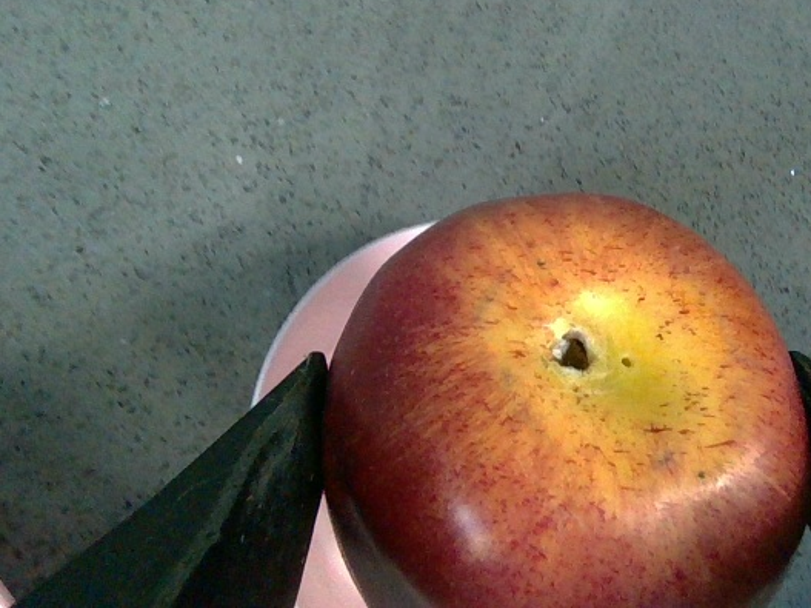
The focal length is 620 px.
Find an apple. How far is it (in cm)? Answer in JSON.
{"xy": [565, 424], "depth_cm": 7.5}
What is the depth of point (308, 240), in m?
0.206
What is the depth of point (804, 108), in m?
0.316
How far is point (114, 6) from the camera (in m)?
0.228
